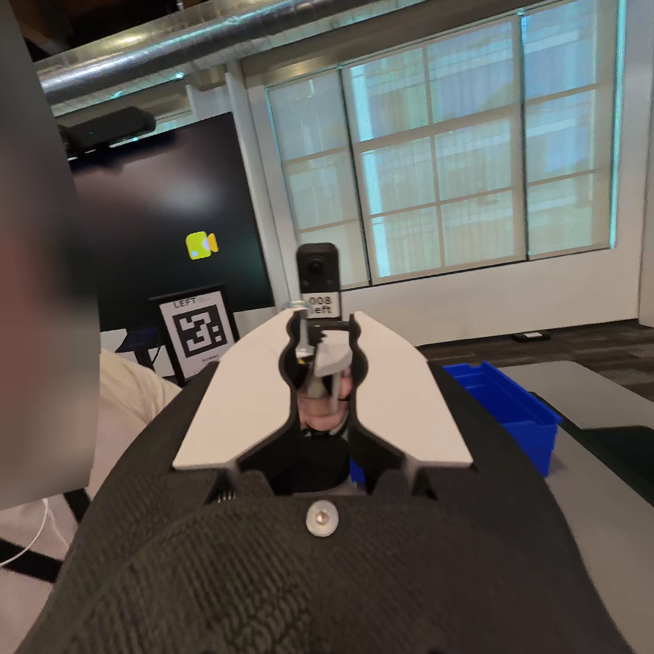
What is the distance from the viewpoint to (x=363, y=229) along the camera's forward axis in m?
2.861

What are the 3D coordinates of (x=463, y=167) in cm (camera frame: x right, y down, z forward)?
(129.8, -151.2, 260.5)

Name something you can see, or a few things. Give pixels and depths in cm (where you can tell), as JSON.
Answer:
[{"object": "bolt", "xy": [305, 336]}, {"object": "blue bin", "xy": [502, 400], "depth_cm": 50.2}]

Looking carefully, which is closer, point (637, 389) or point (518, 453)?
point (518, 453)

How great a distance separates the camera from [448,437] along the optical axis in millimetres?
69

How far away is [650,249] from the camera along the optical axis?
2.422 metres

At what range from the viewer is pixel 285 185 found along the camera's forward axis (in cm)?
285.5

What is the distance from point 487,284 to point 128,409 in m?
3.068

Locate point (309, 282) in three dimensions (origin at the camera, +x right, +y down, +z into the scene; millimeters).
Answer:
(-18, -47, 291)

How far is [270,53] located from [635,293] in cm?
401.6

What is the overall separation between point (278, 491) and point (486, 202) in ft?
10.176

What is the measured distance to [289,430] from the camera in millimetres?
72

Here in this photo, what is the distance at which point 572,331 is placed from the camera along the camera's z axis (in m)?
2.702

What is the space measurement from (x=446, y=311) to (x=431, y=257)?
1.911 ft

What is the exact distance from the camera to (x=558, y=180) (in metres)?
2.528

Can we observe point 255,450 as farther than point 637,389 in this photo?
No

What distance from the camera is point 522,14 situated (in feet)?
7.479

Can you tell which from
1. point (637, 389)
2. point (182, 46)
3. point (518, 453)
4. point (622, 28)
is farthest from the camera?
point (622, 28)
